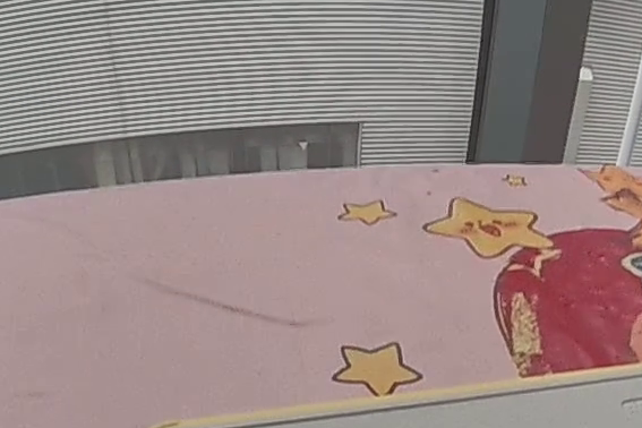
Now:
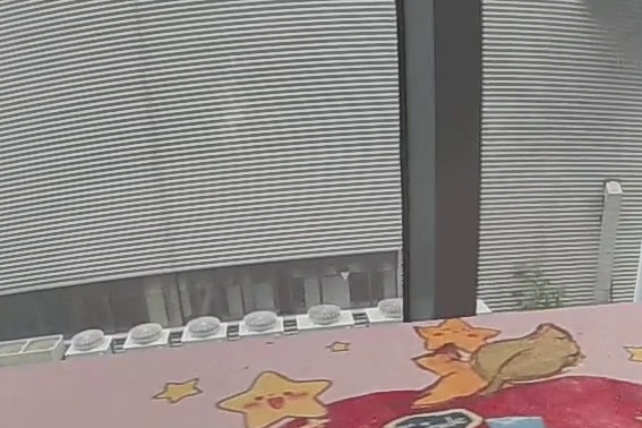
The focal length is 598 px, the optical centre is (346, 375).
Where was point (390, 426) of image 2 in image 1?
[627, 261]
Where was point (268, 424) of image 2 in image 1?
[499, 251]
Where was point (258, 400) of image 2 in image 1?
[469, 226]
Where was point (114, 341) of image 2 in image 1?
[163, 183]
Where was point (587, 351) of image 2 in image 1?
out of view
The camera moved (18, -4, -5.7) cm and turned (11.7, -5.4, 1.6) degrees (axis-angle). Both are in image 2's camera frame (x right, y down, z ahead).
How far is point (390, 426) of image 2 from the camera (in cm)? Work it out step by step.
Same point in image 1: (627, 261)
Lens distortion: too large to triangulate
Depth by eye: about 40.7 cm
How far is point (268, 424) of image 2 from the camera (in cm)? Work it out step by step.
Same point in image 1: (499, 251)
Lens distortion: small
With the camera's turn undone = (499, 251) rotated by (-11.7, 5.4, -1.6) degrees = (555, 368)
Disparity in x = 555 - 268 = 287 px
Pixels from centre = 555 - 346 = 209 px
Depth = (focal length * move right - pixels from centre * move ahead) / disparity = (598 * 18 - 209 * (-5.7)) / 287 = (10764 - (-1191.3)) / 287 = 11955.3 / 287 = 41.7 cm
